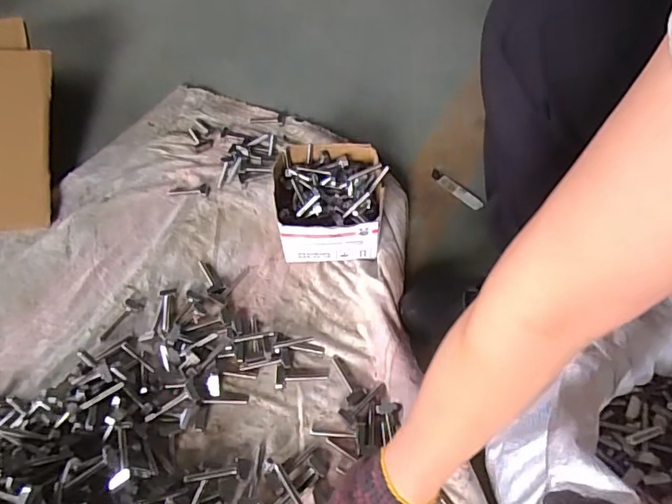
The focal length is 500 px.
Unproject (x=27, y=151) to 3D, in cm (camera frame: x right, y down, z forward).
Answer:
(-48.9, -16.0, 80.5)

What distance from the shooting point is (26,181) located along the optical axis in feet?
2.579

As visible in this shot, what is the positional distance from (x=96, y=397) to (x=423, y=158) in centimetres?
56.8

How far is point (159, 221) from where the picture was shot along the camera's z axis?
0.742 meters

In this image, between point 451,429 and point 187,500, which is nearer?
point 451,429

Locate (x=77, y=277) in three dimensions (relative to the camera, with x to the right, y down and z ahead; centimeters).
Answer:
(-34.8, 3.3, 68.5)

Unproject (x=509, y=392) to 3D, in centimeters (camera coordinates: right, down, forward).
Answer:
(10.8, 8.7, 30.8)

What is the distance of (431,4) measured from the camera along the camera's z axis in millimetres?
1085

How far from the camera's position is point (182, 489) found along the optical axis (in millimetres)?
513

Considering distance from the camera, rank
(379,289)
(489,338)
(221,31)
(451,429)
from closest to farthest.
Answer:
(489,338) → (451,429) → (379,289) → (221,31)

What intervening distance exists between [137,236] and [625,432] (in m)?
0.650

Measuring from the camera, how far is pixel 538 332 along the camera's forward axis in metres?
0.277

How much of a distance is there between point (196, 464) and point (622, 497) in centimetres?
40.9

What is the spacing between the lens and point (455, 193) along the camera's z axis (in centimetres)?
75.9

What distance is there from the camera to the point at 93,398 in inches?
22.16

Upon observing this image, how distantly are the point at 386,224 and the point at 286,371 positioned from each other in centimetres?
24.1

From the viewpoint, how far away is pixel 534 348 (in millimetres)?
287

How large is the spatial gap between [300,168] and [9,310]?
42.2 cm

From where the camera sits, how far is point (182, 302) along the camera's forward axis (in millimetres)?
655

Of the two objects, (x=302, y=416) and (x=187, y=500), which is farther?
(x=302, y=416)

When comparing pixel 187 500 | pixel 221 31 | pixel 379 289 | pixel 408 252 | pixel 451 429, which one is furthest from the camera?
pixel 221 31

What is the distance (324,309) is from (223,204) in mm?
242

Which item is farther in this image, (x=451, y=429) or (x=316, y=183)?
(x=316, y=183)
